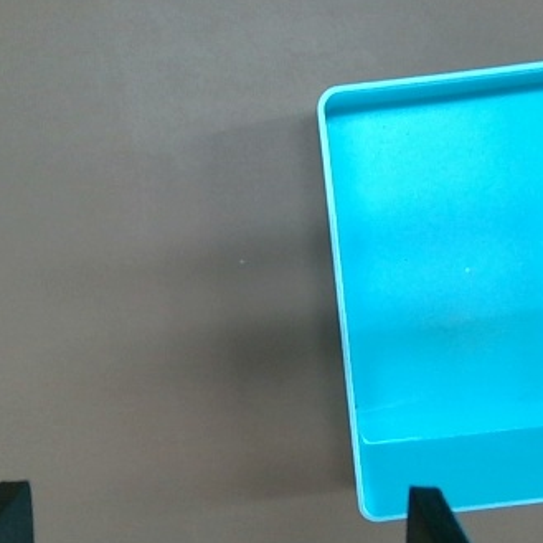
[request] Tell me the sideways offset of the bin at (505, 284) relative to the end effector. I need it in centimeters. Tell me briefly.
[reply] About 21.7 cm right.
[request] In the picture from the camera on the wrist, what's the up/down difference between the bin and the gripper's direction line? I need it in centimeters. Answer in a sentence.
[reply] It's 0.3 cm up.
